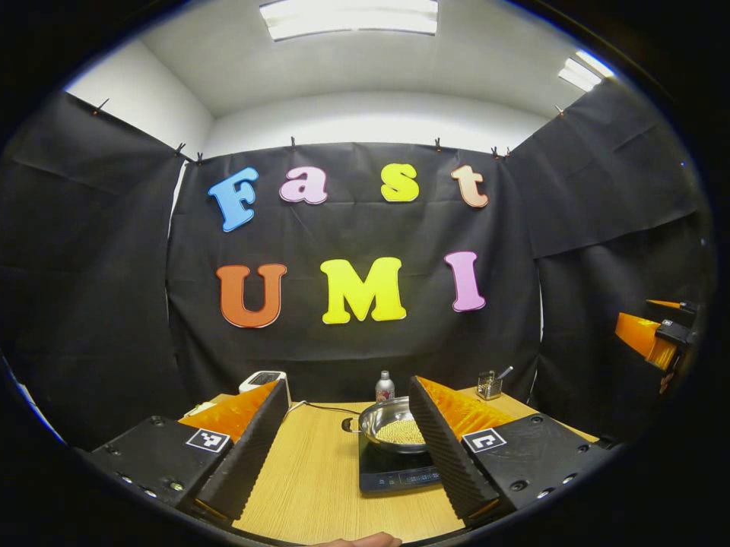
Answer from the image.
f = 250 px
Input: Range to the small bottle at (385, 386)?
A) 12.7 in
B) 26.8 in
C) 56.4 in
Output: B
Input: How far into the scene is the spot at (433, 115), counting from the camera?
A) 37.3 in
B) 66.0 in
C) 116.6 in
D) 21.1 in
Output: B
Input: how far away is the shiny steel pot at (395, 428) from the camera in this shot
A) 18.1 in
B) 8.8 in
C) 37.1 in
Output: A
